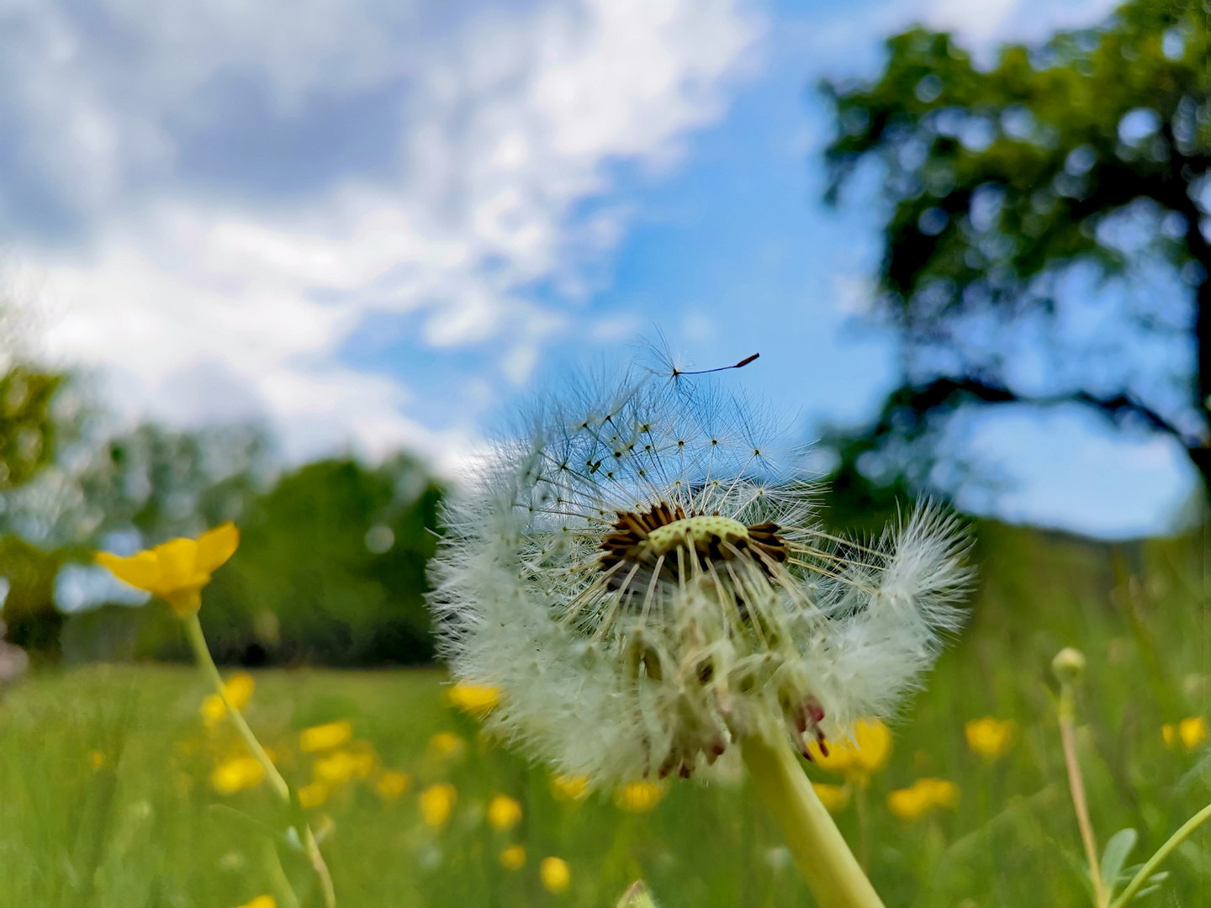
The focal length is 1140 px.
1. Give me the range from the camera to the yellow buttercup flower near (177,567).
roughly 19.3 cm
